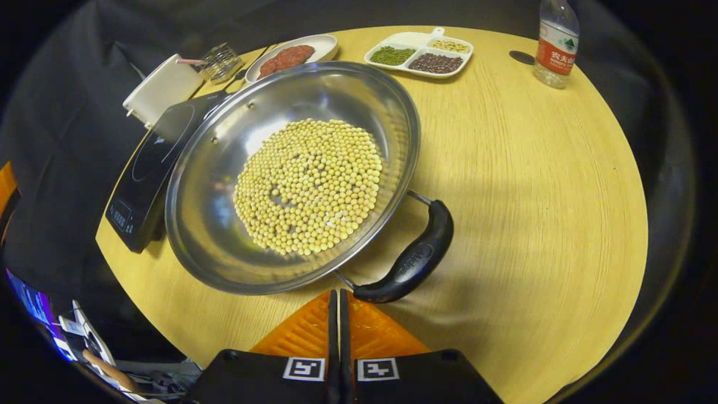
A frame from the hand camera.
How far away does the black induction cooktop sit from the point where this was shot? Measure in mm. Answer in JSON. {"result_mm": 296}
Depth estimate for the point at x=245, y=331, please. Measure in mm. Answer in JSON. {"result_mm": 188}
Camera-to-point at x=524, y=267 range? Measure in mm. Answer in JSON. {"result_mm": 155}
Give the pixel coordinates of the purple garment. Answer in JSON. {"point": null}
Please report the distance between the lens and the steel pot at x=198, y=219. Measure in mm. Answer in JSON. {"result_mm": 212}
